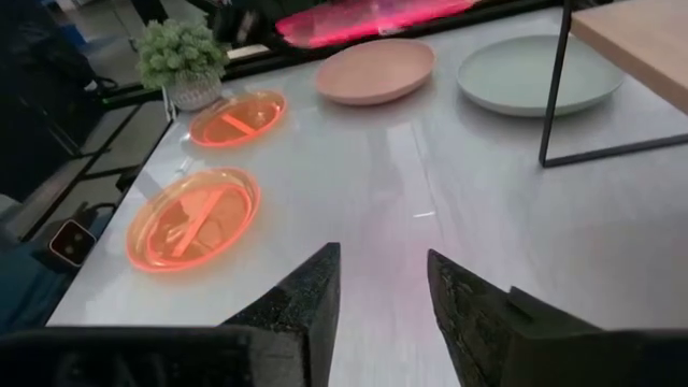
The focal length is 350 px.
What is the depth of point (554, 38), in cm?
51.2
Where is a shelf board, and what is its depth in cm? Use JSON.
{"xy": [634, 30], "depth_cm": 22.8}
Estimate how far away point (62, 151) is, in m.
2.47
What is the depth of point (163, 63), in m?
0.55
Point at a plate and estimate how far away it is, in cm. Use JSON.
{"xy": [381, 69], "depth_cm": 58.0}
